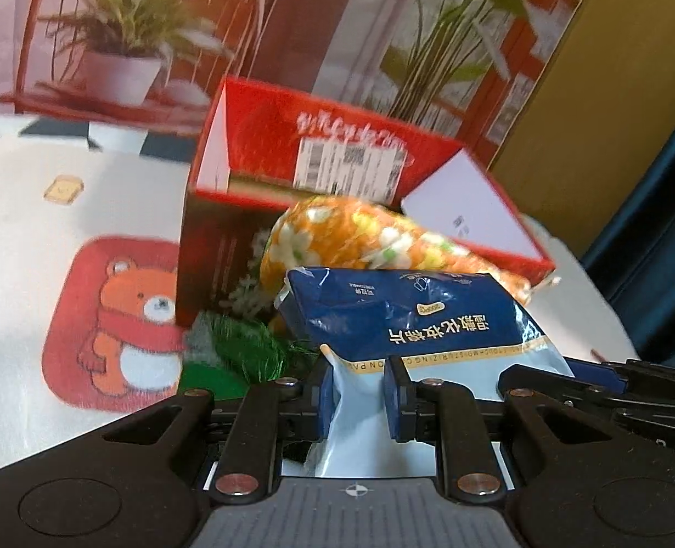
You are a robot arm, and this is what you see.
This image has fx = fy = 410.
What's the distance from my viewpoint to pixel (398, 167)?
About 47.1 centimeters.
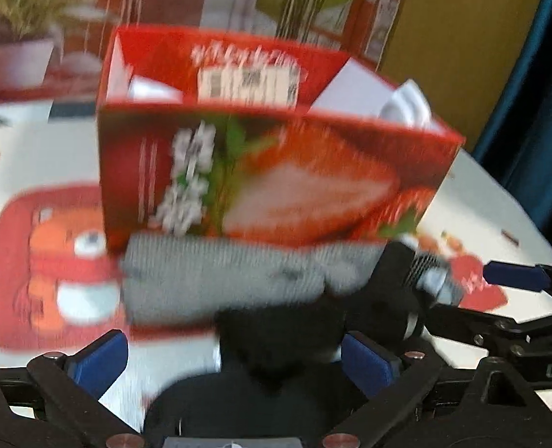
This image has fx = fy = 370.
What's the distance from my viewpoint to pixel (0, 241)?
About 23.1 centimeters.
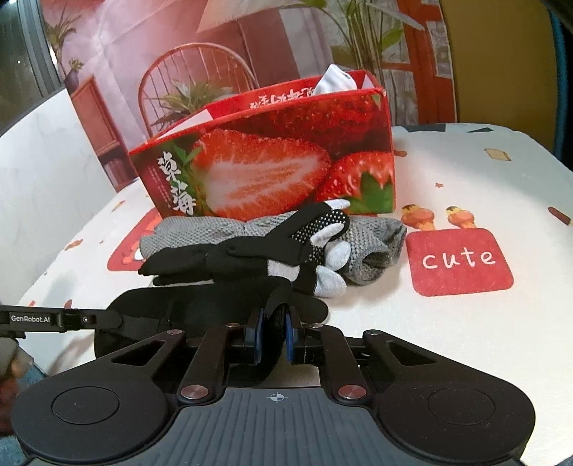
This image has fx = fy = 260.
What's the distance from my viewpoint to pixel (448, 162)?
About 31.4 centimeters.
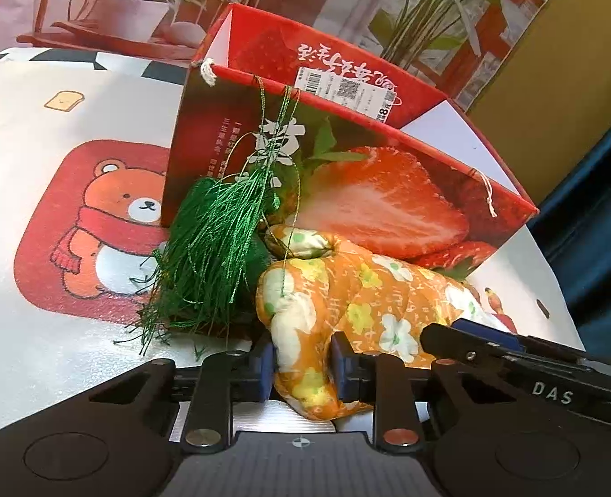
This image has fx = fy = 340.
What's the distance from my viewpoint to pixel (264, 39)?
About 31.2 centimeters.
